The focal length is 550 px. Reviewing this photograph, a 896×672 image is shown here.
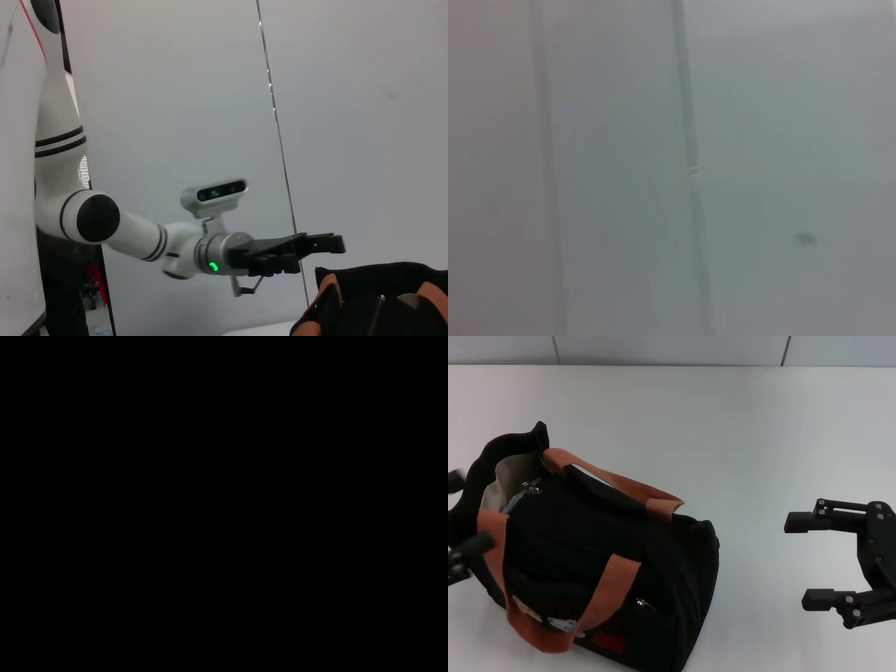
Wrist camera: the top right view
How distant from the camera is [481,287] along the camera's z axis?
0.794 metres

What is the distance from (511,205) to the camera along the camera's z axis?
0.810 meters

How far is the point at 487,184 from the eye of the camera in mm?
795

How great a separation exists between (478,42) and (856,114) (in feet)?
2.020

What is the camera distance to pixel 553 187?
83.7cm

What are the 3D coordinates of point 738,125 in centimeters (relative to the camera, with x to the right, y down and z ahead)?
(12.2, -7.8, 100.6)

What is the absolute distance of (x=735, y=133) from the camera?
100.8cm

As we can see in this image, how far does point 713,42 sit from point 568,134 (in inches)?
13.82

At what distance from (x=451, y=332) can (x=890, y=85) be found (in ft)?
2.568

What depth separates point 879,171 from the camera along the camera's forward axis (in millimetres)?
924

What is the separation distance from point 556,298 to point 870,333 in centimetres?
51.6

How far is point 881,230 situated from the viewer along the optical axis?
0.918 meters

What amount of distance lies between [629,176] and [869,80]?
1.424 ft

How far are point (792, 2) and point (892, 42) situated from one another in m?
0.183

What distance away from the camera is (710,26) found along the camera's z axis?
1.036 metres

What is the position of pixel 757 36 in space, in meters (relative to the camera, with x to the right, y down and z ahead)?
(0.156, -0.240, 1.006)

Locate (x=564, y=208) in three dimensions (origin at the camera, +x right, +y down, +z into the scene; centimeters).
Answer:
(-16.6, 6.3, 84.3)

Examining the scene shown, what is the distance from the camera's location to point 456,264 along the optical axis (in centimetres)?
78.0
